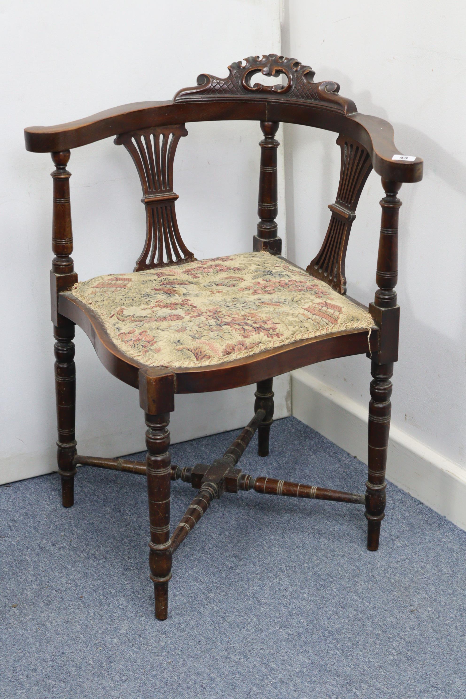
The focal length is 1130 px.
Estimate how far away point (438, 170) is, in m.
1.901
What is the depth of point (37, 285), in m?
2.084
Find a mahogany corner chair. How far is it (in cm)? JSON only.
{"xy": [226, 293], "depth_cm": 184.9}
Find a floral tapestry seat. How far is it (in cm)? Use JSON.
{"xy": [216, 309], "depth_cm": 177.8}
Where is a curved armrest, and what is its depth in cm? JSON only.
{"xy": [231, 110], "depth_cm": 198.7}
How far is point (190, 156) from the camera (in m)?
2.143
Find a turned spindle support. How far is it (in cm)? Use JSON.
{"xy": [382, 361], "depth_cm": 180.0}
